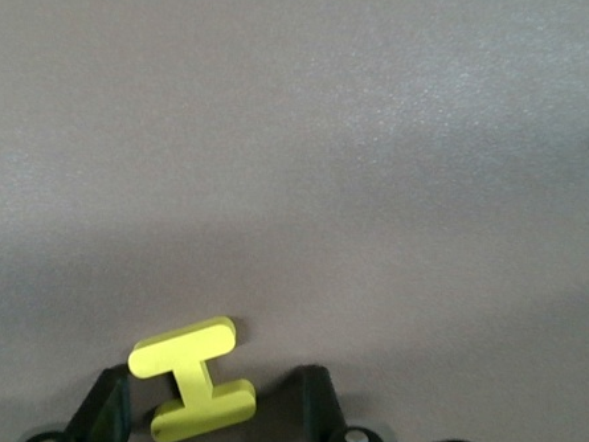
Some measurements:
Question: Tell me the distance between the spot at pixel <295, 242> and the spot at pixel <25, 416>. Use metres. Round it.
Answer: Around 0.10 m.

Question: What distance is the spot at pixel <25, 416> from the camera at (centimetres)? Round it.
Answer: Roughly 15 cm from the viewpoint.

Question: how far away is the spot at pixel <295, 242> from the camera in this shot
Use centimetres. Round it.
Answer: About 15 cm.

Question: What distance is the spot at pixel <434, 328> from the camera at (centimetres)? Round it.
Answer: About 16 cm from the camera.

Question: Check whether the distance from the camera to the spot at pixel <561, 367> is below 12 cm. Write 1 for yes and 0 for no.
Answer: 0

